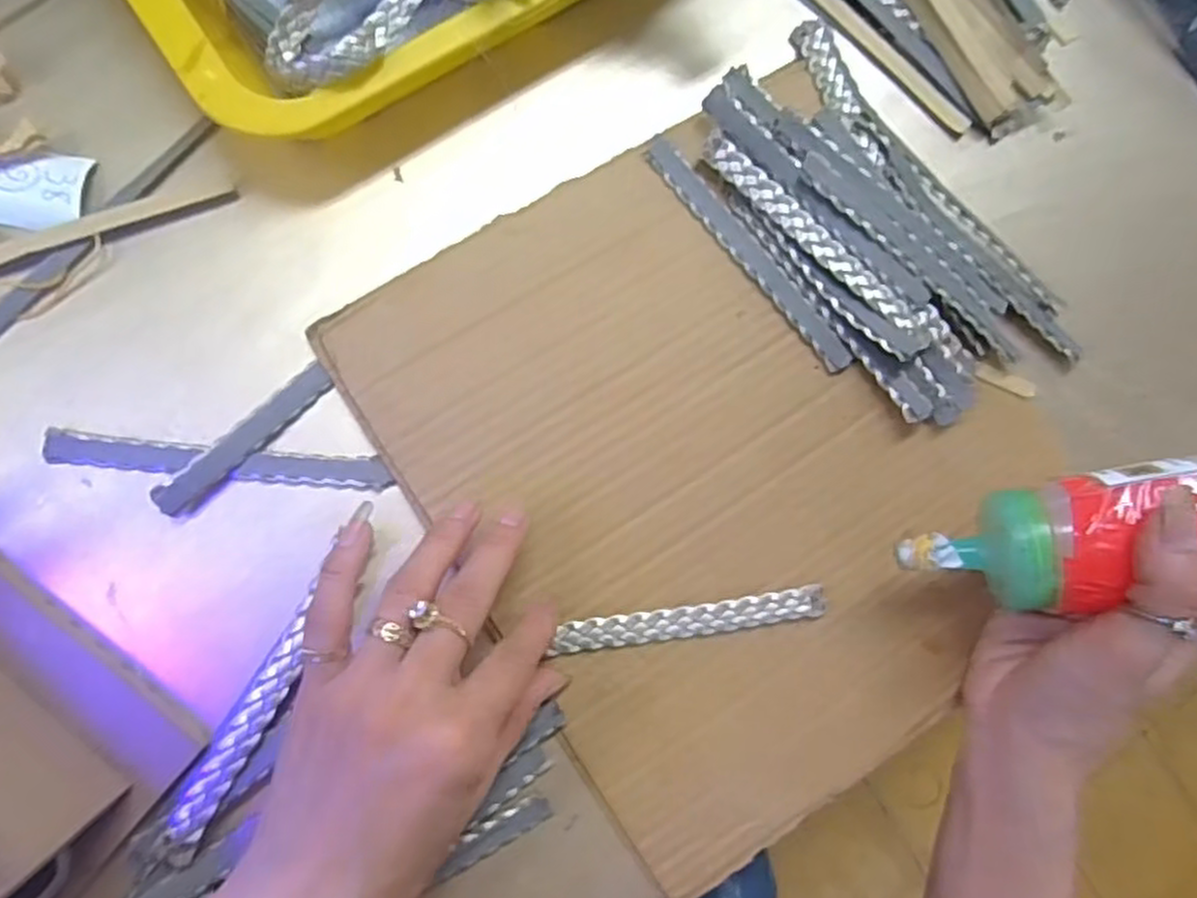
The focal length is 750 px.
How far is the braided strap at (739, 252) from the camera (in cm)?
34.2
